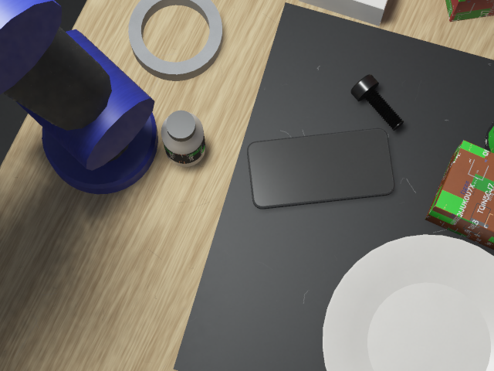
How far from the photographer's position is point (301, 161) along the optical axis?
51.73 inches

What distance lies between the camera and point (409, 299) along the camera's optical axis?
128.4 cm

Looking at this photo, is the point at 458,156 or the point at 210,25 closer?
the point at 458,156

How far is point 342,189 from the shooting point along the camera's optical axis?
130.7 cm

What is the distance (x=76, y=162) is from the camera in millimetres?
1287

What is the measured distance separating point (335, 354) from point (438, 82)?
1.071ft

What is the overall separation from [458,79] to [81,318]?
0.490 meters

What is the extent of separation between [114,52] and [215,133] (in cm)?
14.8

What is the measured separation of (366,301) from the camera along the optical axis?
50.34 inches

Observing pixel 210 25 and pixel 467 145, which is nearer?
pixel 467 145

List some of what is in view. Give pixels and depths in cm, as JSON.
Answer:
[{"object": "bottle", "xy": [183, 138], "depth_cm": 123.5}, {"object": "phone", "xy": [320, 168], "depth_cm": 131.2}]

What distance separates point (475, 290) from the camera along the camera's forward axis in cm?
128.2

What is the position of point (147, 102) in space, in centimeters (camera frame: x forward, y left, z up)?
(116.5, 9.6, 8.0)

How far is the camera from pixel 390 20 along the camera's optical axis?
4.460ft

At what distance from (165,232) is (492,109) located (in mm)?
386

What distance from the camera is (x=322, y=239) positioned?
51.29 inches

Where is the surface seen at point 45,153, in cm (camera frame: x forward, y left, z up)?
(129.3, 21.6, 3.4)
